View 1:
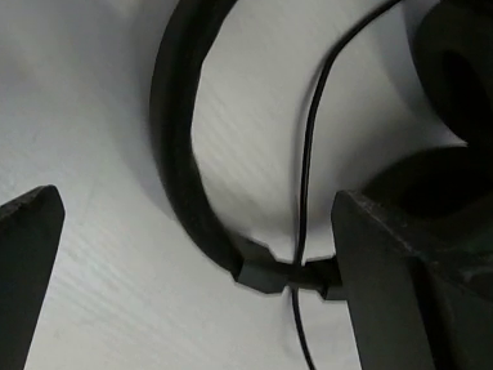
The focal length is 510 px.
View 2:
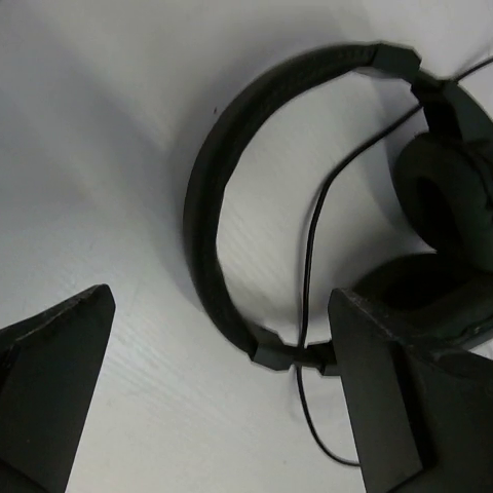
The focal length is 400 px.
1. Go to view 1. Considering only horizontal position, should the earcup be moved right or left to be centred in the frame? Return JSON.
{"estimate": "left"}
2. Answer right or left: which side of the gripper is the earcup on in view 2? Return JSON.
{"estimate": "right"}
